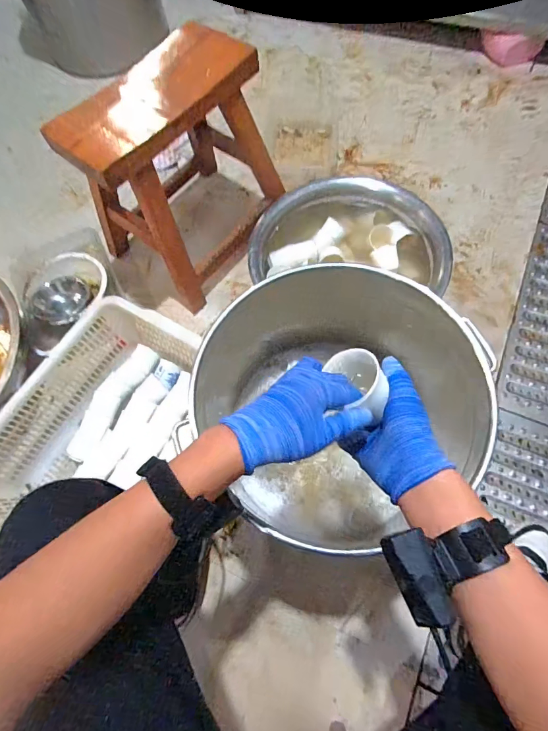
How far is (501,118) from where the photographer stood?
1310 mm

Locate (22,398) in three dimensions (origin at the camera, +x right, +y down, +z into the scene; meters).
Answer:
(-0.547, 0.071, 0.853)

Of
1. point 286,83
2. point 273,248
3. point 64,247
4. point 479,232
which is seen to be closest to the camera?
point 273,248

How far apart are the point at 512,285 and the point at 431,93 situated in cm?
81.4

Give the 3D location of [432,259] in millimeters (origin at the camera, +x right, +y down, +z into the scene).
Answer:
(375, -252, 930)

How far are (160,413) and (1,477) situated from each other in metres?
0.388

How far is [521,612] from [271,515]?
1.555ft

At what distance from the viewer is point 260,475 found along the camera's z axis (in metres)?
0.758

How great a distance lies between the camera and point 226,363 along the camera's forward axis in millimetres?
923

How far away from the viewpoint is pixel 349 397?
1.282 ft

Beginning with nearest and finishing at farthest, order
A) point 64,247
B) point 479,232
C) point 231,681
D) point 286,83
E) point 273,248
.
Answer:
point 231,681
point 273,248
point 479,232
point 64,247
point 286,83

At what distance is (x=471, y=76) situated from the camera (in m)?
1.394

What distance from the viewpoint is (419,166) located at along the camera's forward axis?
4.063 ft

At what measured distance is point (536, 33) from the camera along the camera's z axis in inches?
54.95

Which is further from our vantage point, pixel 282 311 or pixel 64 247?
pixel 64 247

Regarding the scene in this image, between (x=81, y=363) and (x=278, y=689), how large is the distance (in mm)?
800

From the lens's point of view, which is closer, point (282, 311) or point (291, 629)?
point (291, 629)

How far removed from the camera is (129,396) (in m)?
0.942

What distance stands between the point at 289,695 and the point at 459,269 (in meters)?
1.063

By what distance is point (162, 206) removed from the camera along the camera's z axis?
2.901 ft

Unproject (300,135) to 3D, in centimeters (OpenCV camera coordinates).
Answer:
(8.6, -76.1, 130.0)

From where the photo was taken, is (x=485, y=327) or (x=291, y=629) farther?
(x=485, y=327)

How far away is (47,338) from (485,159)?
142.1cm
